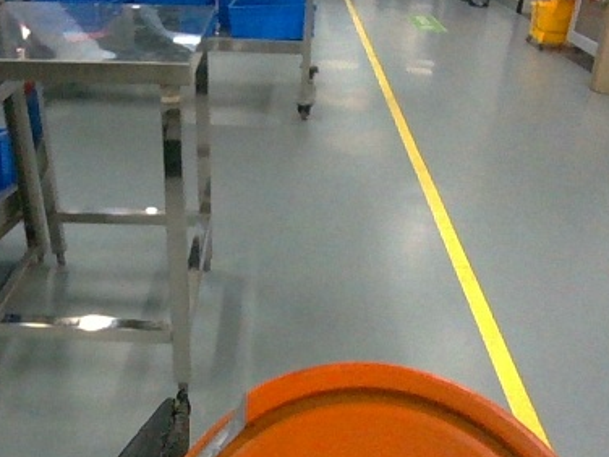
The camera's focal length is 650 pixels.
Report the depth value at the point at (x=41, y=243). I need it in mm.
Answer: approx. 1962 mm
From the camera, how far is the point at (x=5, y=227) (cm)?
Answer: approx. 181.8 cm
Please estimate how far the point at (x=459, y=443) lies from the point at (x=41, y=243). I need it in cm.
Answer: approx. 206.6 cm
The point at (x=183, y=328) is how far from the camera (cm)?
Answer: approx. 144.1 cm
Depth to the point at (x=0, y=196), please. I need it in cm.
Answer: approx. 183.3 cm
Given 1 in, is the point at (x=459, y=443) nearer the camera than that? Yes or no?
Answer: no
